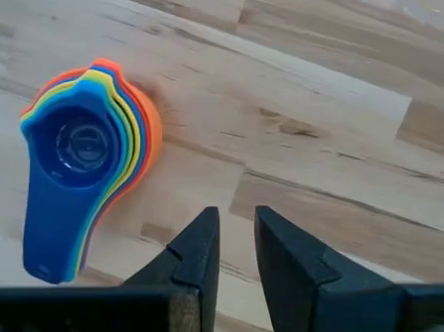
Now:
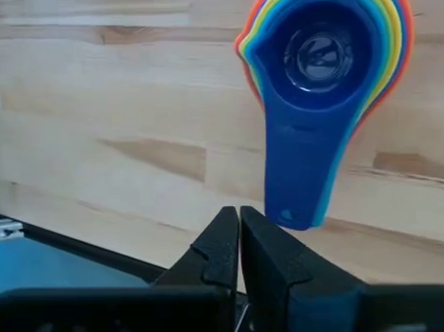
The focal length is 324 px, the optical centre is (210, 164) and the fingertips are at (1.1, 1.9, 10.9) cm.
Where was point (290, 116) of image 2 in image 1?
[48, 188]
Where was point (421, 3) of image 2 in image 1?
[184, 118]
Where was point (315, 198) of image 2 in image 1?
[65, 258]
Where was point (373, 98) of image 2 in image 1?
[116, 187]
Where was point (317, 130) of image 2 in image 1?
[69, 203]
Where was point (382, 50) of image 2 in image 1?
[121, 155]
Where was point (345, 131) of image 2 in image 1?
[90, 208]
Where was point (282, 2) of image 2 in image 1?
[54, 98]
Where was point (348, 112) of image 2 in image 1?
[91, 195]
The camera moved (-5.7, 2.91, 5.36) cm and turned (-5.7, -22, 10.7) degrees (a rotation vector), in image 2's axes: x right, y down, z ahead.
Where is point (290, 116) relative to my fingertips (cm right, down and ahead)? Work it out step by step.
In image 1: (48, 188)
Lens distortion: small
With the camera's turn undone = (48, 188) rotated by (5.7, 22, -10.7) degrees = (187, 170)
Disparity in x = 187 − 290 = -103 px
Pixels from centre = 187 − 210 = -23 px
Depth = (focal length × move right − pixels from centre × move ahead) ÷ disparity = (324 × (-5.7) − (-23) × 5.36) ÷ (-103) = (-1846.8 − (-123.28)) ÷ (-103) = -1723.52 ÷ (-103) = 16.7 cm
Right of the camera = (x − centre x) × depth ÷ focal length = (290 − 210) × 16.7 ÷ 324 = 4.1 cm
Down from the camera = (y − centre y) × depth ÷ focal length = (116 − 164) × 16.7 ÷ 324 = -2.5 cm
Offset = (right, down, depth) − fingertips = (4.1, -2.5, 16.7) − (1.1, 1.9, 10.9) = (3.0, -4.4, 5.8) cm
Between the fingers? no
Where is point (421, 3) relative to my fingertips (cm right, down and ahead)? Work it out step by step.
In image 1: (184, 118)
Lens distortion: small
With the camera's turn undone = (184, 118) rotated by (5.7, 22, -10.7) degrees = (300, 76)
Disparity in x = 300 − 421 = -121 px
Pixels from centre = 300 − 210 = 90 px
Depth = (focal length × move right − pixels from centre × move ahead) ÷ disparity = (324 × (-5.7) − 90 × 5.36) ÷ (-121) = (-1846.8 − 482.4) ÷ (-121) = -2329.2 ÷ (-121) = 19.2 cm
Right of the camera ≈ 12.7 cm
Down from the camera ≈ -9.7 cm
Offset = (right, down, depth) − fingertips = (12.7, -9.7, 19.2) − (1.1, 1.9, 10.9) = (11.6, -11.6, 8.3) cm
Between the fingers? no
